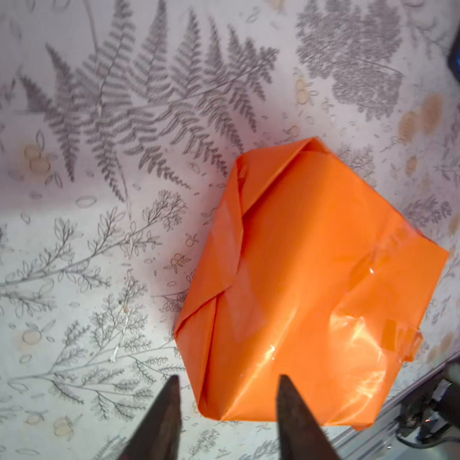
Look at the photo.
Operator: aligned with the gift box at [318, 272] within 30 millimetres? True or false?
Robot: false
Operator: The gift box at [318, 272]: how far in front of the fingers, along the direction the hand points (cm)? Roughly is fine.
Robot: 5
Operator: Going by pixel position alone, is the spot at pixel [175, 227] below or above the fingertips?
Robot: above
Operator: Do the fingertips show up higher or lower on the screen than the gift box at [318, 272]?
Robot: lower
